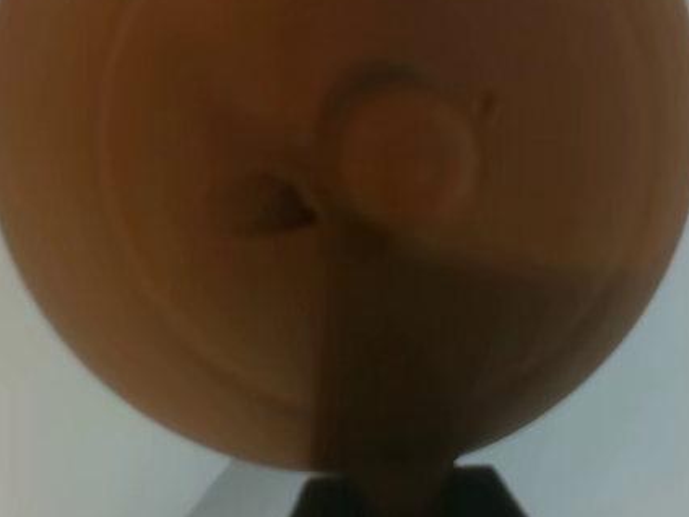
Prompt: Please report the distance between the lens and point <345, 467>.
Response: Around 11.7 centimeters

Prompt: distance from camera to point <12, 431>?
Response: Around 31.0 centimeters

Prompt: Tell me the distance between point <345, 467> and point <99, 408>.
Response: Around 23.2 centimeters

